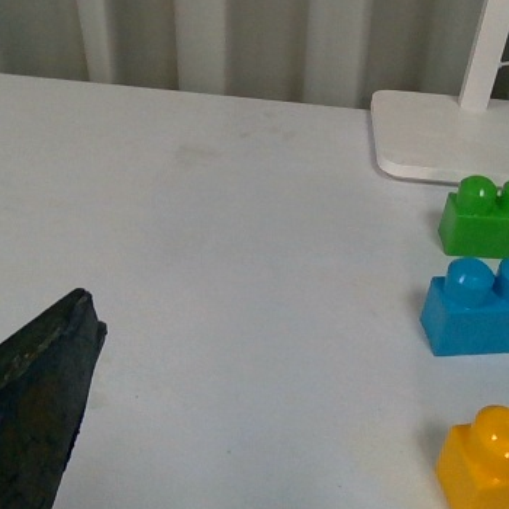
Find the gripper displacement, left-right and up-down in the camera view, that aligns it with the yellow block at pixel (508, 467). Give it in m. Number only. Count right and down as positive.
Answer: (0.085, 0.146)
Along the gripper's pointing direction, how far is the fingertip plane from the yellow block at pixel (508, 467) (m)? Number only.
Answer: 0.072
